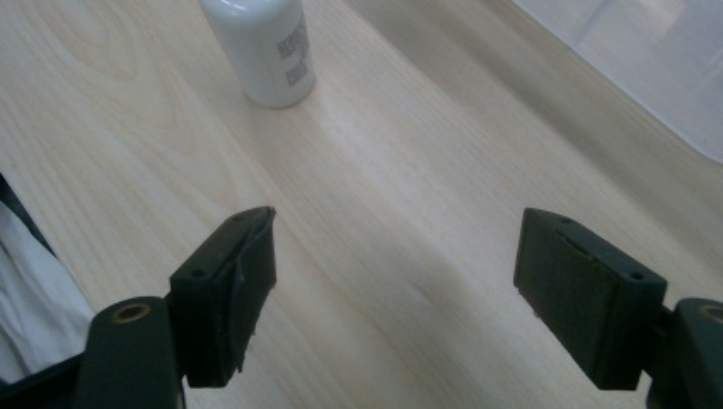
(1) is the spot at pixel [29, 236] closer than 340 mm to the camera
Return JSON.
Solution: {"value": true}
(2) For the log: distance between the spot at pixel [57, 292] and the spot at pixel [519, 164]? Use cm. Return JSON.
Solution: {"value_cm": 18.2}
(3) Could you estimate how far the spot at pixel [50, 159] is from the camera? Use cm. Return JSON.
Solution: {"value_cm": 14.9}
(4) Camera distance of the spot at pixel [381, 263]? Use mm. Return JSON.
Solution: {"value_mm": 138}
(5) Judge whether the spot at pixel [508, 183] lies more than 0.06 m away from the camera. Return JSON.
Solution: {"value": true}
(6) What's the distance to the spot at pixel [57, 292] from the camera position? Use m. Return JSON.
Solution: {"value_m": 0.135}
